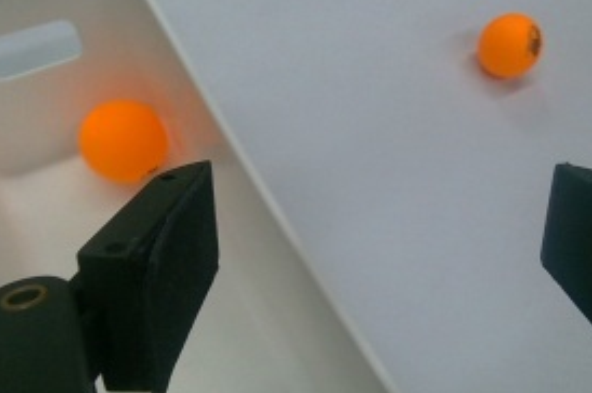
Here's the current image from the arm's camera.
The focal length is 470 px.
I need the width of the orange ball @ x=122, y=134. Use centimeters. I'd estimate 3.7 centimeters.
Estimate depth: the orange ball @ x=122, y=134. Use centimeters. It's 21.9 centimeters away.
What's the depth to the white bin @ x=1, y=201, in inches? About 8.9 inches.
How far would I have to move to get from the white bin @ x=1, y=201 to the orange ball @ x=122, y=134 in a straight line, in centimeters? It's about 7.0 centimeters.
